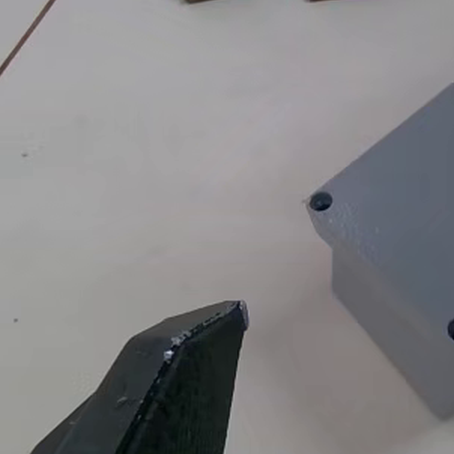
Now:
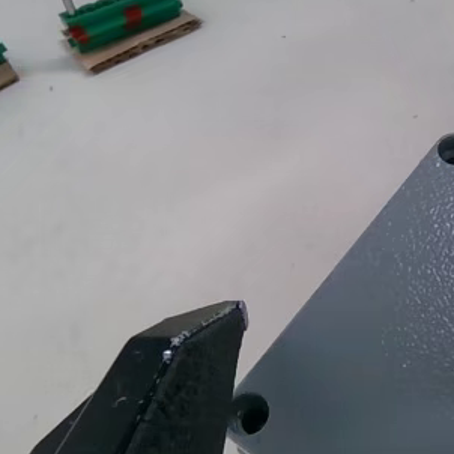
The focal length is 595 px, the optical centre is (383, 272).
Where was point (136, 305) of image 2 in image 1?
[301, 147]
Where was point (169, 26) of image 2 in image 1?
out of view
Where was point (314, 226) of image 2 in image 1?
hidden
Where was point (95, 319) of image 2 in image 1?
[275, 146]
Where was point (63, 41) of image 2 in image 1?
out of view
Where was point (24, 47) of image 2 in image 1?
out of view
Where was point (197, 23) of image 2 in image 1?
out of view
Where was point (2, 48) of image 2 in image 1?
out of view
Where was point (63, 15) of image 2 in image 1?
out of view
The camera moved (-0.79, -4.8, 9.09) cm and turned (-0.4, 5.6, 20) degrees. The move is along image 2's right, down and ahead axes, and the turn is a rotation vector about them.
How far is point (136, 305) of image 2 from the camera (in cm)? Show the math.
Same point in image 1: (301, 147)
Lens distortion: small
With the camera's turn undone = (301, 147) rotated by (0.4, -5.6, -20) degrees = (202, 187)
Disparity in y = 187 - 305 = -118 px
Pixels from centre = 187 - 272 = -85 px
Depth = (focal length × move down - pixels from centre × move ahead) / disparity = (595 × (-4.8) - (-85) × 9.09) / (-118) = (-2856 - (-772.65)) / (-118) = -2083.35 / (-118) = 17.7 cm
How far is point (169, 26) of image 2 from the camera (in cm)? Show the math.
Same point in image 1: out of view, so can't triangulate
Depth by eye ≈ 24.2 cm
